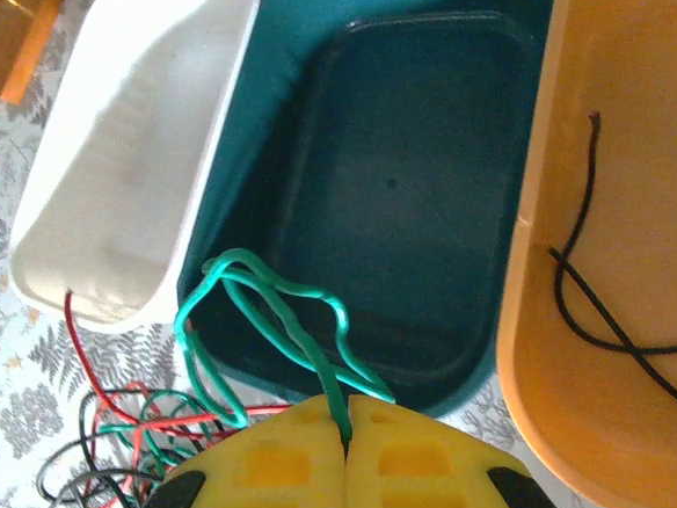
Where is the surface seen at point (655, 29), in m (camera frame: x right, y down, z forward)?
(0.159, -0.113, 0.223)

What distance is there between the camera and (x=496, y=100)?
0.821 feet

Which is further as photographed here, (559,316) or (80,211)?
(80,211)

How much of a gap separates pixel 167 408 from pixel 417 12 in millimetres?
302

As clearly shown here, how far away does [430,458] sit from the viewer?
2.83 inches

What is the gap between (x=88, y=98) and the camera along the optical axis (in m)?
0.334

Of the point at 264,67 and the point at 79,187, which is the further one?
the point at 79,187

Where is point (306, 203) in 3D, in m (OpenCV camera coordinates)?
(-0.020, -0.032, 0.287)

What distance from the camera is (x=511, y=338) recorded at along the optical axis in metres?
0.162

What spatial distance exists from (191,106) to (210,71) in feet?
0.101

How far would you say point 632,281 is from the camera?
206 millimetres

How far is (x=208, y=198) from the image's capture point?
9.46 inches

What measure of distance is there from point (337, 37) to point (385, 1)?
0.038 m

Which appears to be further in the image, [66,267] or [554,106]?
[66,267]

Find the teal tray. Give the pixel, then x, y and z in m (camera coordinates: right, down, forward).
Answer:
(429,38), at (0.056, -0.133, 0.275)

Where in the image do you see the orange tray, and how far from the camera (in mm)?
(649, 96), 218 mm

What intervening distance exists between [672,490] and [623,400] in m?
0.046

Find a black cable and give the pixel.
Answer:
[597, 311]

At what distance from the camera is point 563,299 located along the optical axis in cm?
21.5

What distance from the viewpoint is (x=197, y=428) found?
28.3 centimetres

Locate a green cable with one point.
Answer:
(269, 307)
